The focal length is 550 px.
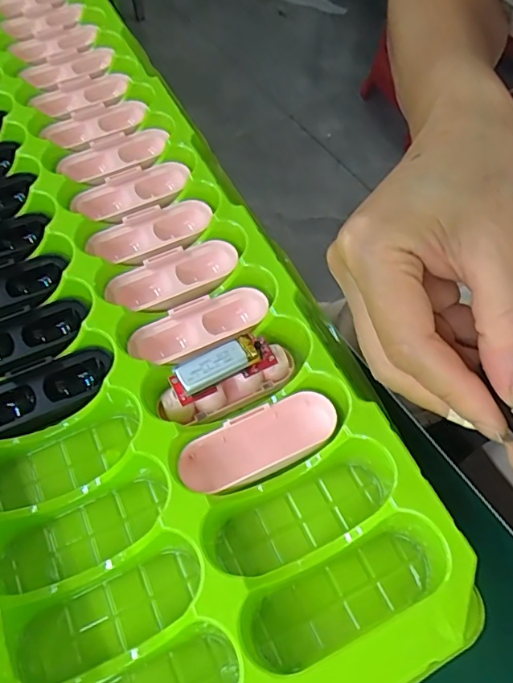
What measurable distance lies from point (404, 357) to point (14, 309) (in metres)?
0.179

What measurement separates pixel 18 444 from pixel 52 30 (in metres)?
0.296

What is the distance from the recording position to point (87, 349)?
24.2cm

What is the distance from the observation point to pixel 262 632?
190mm

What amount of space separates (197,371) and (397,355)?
3.15 inches

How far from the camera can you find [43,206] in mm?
285

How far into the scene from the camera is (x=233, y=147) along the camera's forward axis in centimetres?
141.8

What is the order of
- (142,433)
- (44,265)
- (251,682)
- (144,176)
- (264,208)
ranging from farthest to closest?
(264,208) > (144,176) > (44,265) > (142,433) > (251,682)

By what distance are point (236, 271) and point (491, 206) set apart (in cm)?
11.5

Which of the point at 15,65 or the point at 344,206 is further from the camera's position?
the point at 344,206

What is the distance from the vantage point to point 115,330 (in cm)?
23.5

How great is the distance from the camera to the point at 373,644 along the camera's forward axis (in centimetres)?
16.7

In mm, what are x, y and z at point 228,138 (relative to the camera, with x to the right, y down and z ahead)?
(-73, -532, 1433)

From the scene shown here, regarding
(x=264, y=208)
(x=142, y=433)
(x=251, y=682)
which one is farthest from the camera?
(x=264, y=208)

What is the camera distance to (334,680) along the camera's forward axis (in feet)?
0.530

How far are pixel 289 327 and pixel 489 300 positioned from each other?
0.087 metres

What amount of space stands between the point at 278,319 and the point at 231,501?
0.256 feet

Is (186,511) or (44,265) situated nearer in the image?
(186,511)

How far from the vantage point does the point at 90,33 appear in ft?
1.205

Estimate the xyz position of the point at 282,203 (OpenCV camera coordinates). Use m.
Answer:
(0.064, -0.337, 1.337)

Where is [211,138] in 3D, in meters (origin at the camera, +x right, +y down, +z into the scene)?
(-0.115, -0.522, 1.407)

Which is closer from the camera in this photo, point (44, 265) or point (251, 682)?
point (251, 682)

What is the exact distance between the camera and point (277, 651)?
18.7cm
